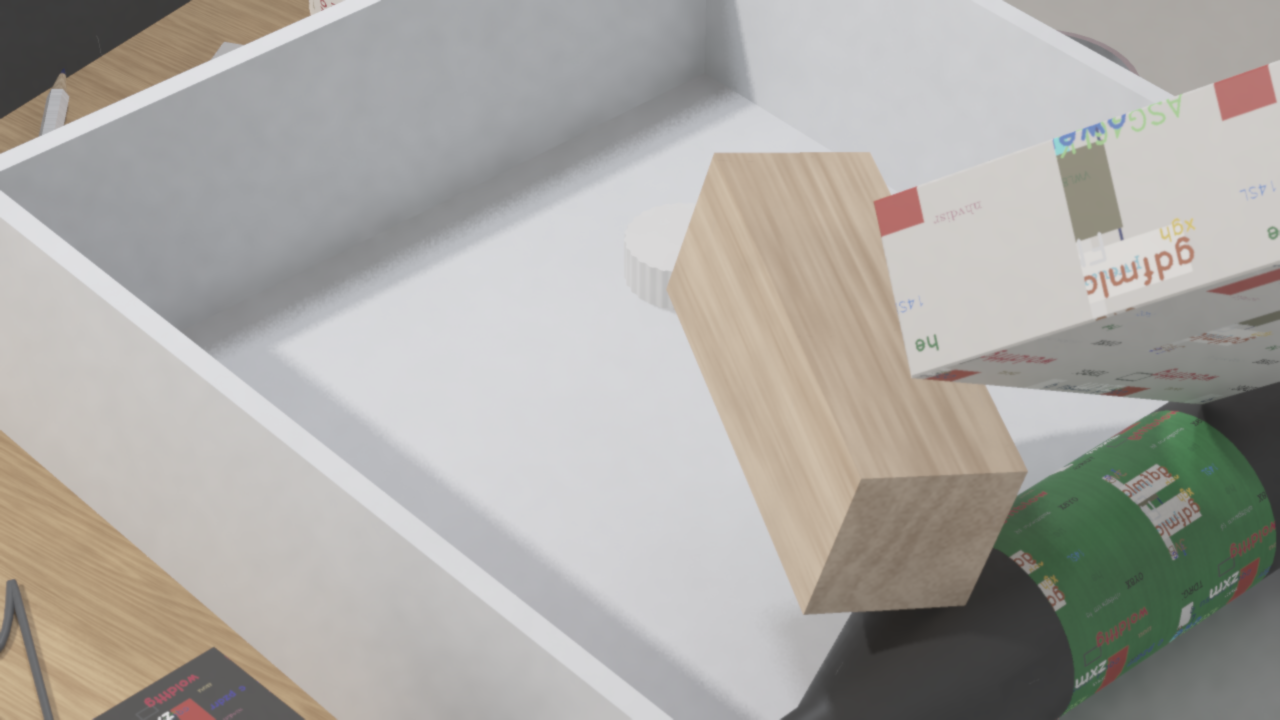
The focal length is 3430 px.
Q: Is distance camera to the point at x=751, y=91 smaller than 4 m? True or false?
A: True.
Q: Is distance camera to the block at x=836, y=389 smaller than 0.69 m? True or false?
A: False.
Q: Is distance camera to the point at x=708, y=681 smaller than 2 m? True or false?
A: True.
